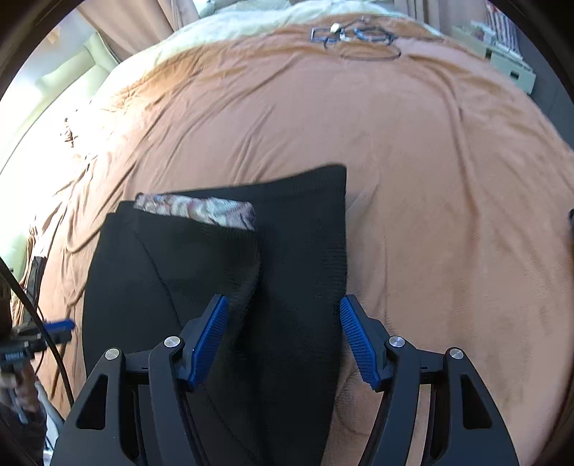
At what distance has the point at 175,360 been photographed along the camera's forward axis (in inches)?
2.65

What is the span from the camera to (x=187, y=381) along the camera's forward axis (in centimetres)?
6.1

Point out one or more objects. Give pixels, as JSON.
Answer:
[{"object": "garment", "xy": [215, 265]}, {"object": "patterned strip", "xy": [197, 208]}]

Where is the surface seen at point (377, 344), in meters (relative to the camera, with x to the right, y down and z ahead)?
(0.035, 0.040, 0.074)

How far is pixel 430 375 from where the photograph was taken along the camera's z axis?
61mm

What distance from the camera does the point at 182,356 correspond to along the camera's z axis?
70mm

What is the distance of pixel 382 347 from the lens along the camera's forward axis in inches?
2.82

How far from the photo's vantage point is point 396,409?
1.71 inches

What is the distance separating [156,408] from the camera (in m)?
0.041

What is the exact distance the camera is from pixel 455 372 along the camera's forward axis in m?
0.052
